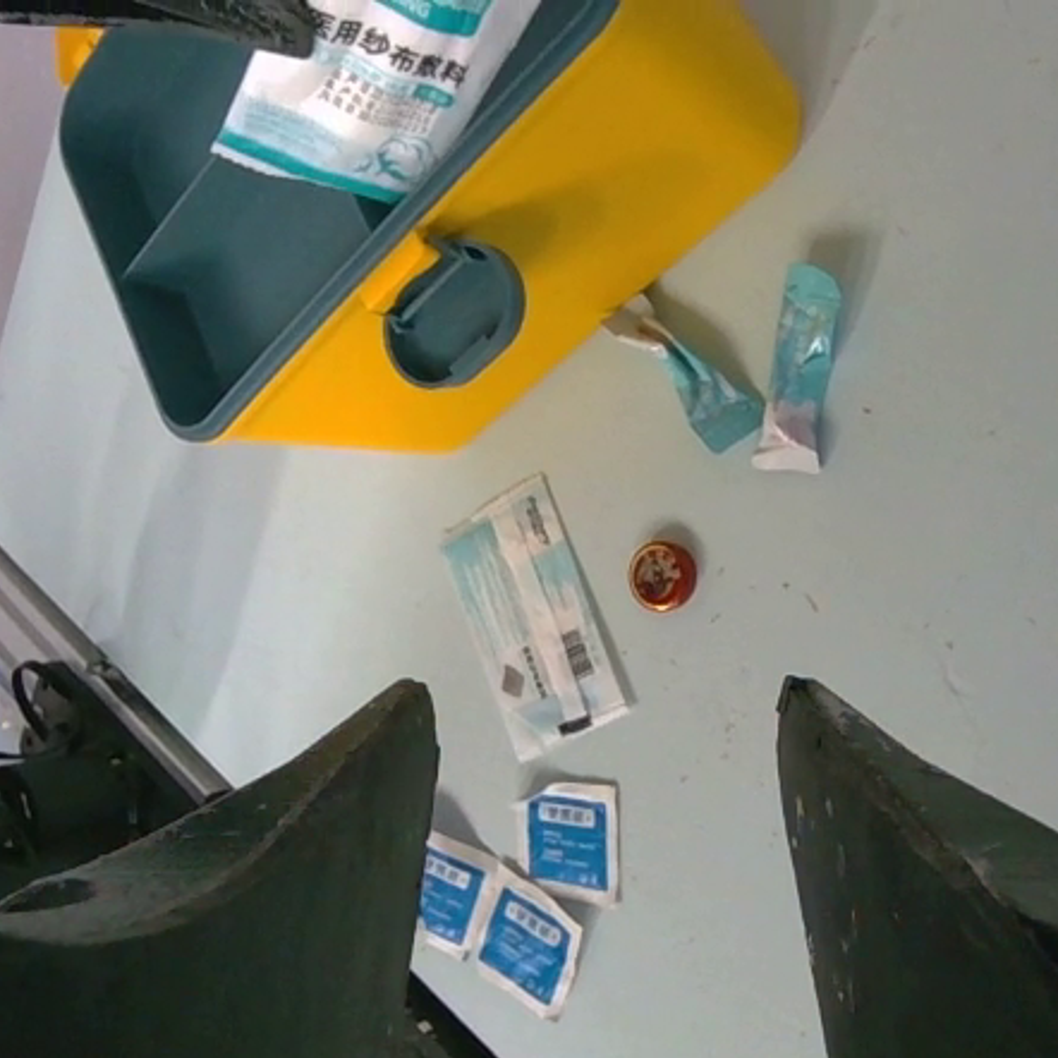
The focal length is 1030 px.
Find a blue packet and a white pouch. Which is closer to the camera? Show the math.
Blue packet: at (788, 448), depth ≈ 35.2 cm
White pouch: at (350, 118), depth ≈ 26.8 cm
Compare the depths: 26.8 < 35.2
Closer to the camera: white pouch
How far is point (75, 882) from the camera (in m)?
0.077
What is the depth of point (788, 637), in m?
0.364
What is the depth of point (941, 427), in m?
0.333
